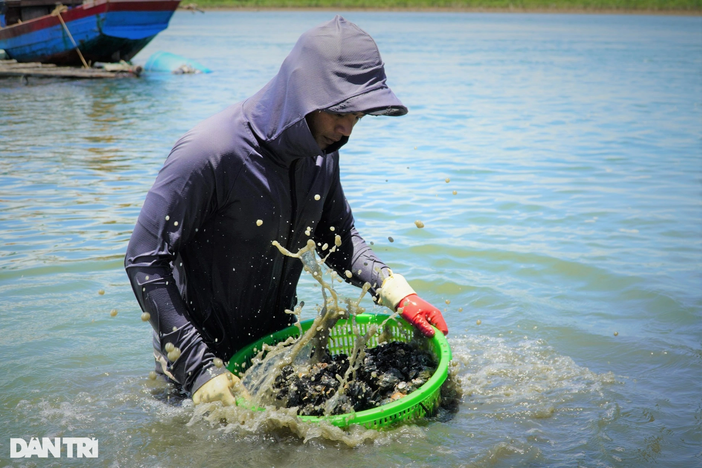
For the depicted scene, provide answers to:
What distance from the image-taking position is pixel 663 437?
320cm

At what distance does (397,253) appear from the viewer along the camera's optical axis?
6012mm

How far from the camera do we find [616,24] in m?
50.2

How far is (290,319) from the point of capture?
338 centimetres

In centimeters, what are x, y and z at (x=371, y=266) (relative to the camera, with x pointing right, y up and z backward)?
(10, -16, -325)

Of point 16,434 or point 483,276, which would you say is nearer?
point 16,434

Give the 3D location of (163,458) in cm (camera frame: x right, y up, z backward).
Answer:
(-84, -101, -286)

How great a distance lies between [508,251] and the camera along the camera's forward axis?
19.8ft

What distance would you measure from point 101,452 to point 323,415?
3.48 feet

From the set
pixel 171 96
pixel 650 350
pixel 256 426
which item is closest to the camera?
pixel 256 426

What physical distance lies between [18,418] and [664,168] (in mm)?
8555

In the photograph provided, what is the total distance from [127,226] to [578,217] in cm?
475

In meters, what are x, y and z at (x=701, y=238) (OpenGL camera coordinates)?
(3.45, -0.05, -6.27)

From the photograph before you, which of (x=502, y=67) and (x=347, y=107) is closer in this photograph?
(x=347, y=107)

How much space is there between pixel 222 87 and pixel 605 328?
1535 cm

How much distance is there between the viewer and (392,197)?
7.66 m

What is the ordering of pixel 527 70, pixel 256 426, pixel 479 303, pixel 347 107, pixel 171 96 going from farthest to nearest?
1. pixel 527 70
2. pixel 171 96
3. pixel 479 303
4. pixel 256 426
5. pixel 347 107

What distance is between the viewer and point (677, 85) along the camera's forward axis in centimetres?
1777

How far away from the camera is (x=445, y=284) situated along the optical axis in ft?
17.4

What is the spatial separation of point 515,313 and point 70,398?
121 inches

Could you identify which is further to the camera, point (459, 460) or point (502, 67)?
point (502, 67)

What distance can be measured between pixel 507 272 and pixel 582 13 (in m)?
66.0

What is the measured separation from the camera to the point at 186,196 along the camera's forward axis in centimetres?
243
